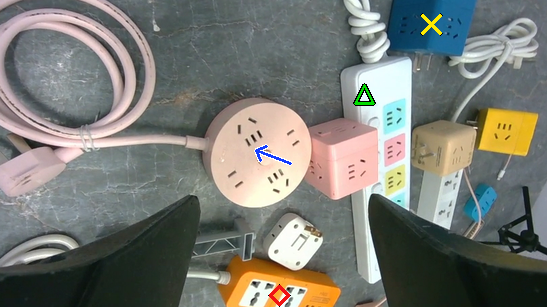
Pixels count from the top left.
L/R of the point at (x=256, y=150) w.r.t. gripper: Left.
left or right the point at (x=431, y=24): Right.
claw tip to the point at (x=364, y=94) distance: 19.1 cm.
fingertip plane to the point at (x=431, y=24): 19.6 cm.
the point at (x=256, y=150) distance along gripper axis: 9.5 cm.
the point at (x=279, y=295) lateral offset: Left: 0.6 cm.
